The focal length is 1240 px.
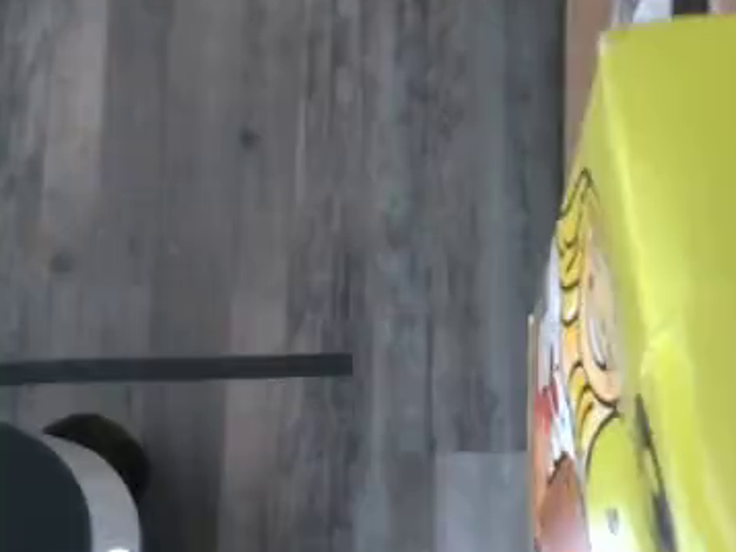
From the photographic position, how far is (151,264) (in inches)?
41.90

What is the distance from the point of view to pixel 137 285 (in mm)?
1062

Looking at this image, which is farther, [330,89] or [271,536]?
[330,89]

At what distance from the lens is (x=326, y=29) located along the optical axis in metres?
1.096

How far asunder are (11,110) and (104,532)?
515mm

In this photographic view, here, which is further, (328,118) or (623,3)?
(328,118)

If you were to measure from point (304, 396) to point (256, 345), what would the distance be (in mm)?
59

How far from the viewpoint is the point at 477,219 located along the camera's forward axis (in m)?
1.046

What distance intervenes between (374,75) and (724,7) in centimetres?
77.9

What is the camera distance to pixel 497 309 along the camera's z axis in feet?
3.371

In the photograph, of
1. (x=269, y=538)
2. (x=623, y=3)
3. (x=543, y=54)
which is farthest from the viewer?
(x=543, y=54)

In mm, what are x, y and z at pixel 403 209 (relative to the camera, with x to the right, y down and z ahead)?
(29, -57, 1054)

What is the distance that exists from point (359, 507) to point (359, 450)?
0.149ft

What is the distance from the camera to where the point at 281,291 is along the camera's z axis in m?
1.048

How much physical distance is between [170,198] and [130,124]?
7.6 cm

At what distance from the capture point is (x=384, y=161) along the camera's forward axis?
3.492 ft

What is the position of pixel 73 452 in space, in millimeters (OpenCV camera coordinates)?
(-166, 100, 738)

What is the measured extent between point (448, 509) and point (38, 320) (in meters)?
0.372

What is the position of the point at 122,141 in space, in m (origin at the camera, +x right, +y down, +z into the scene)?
(-0.208, -0.116, 1.091)

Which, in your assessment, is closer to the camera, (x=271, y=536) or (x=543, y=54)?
(x=271, y=536)

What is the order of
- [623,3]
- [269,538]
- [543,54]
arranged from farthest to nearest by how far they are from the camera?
1. [543,54]
2. [269,538]
3. [623,3]

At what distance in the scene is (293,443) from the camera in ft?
3.346

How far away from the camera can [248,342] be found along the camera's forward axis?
3.418ft
